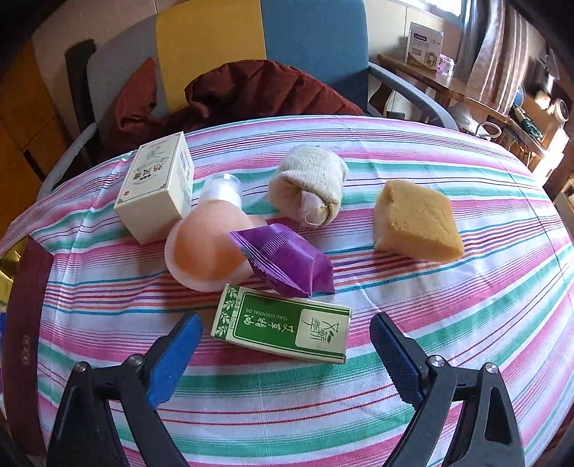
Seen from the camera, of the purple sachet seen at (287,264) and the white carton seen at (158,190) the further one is the white carton.
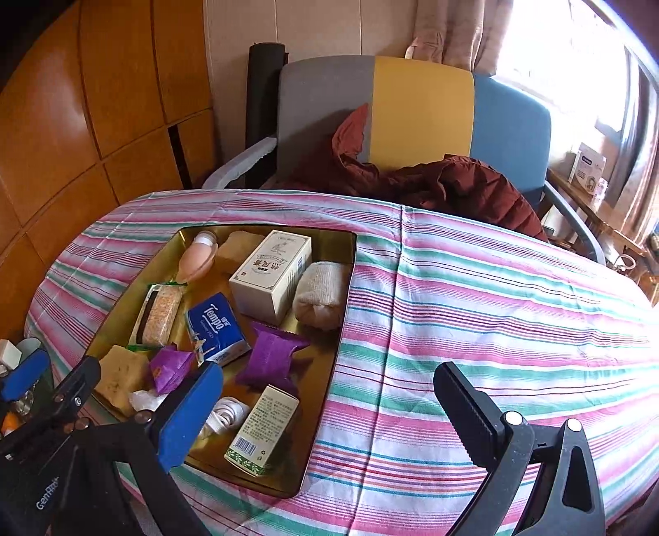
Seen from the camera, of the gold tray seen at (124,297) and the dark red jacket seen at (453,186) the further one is the dark red jacket.
